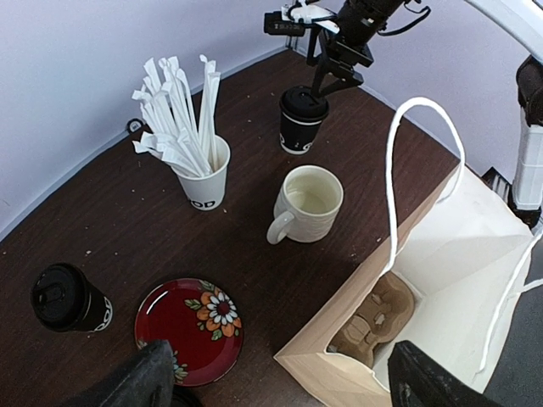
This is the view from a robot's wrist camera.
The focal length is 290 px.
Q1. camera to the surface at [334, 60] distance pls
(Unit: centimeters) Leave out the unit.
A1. 32.4

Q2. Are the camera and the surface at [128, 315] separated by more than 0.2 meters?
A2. yes

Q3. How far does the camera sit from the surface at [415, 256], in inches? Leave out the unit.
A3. 13.4

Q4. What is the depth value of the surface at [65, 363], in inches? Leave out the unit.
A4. 12.4

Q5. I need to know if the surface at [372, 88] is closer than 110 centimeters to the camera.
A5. yes

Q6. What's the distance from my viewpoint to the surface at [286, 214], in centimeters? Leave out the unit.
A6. 40.4

